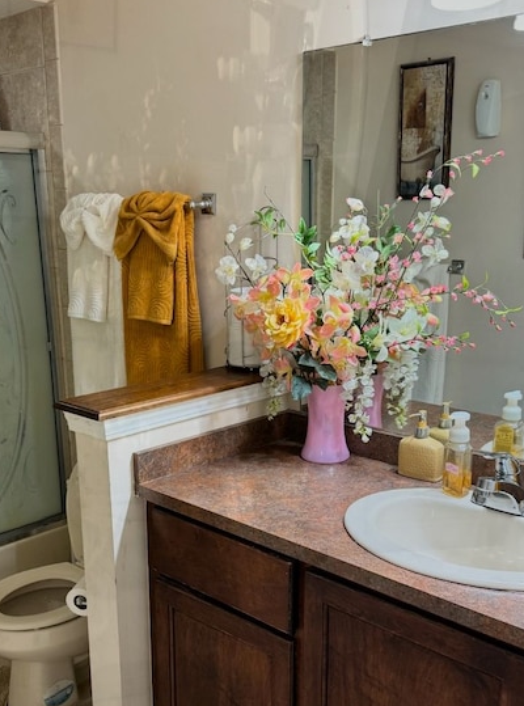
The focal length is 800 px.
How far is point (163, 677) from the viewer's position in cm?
182

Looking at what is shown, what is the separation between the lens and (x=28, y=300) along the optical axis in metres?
2.80

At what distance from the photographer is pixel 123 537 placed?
1.76m

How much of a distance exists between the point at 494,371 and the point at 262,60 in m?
0.95

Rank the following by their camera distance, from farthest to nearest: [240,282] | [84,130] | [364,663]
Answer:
[84,130]
[240,282]
[364,663]

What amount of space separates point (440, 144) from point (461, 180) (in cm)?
9

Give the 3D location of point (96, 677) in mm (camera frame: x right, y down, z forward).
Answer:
(-403, 790, 1891)

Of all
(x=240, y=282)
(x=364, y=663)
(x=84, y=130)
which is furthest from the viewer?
(x=84, y=130)

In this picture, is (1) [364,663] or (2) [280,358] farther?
(2) [280,358]

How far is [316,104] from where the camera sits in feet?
6.46

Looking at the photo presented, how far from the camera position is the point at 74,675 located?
232 centimetres

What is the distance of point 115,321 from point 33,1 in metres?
1.03

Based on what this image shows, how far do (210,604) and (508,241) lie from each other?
976mm

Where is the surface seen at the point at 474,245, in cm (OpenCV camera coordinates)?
(45, -22, 173)

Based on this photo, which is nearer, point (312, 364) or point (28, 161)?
point (312, 364)

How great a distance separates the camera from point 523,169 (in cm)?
163

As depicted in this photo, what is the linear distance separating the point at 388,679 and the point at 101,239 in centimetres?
154

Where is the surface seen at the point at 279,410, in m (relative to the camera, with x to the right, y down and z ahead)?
(0.04, 0.14, 1.99)

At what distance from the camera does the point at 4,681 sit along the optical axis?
2.44m

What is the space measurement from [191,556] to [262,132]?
106 cm

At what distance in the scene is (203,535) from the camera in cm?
165

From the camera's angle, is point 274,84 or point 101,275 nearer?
point 274,84

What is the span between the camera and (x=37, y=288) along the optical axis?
9.25 ft
